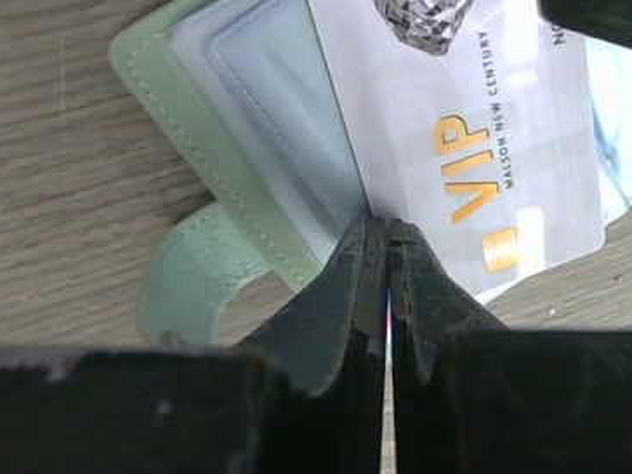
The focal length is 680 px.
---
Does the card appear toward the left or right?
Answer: Right
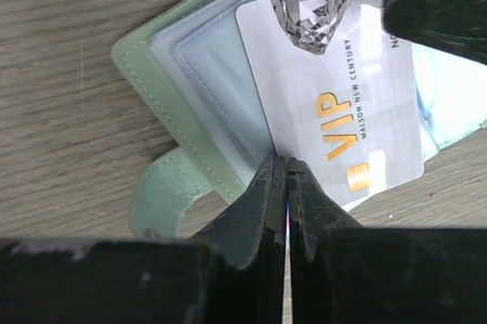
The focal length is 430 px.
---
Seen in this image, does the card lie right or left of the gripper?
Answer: Right
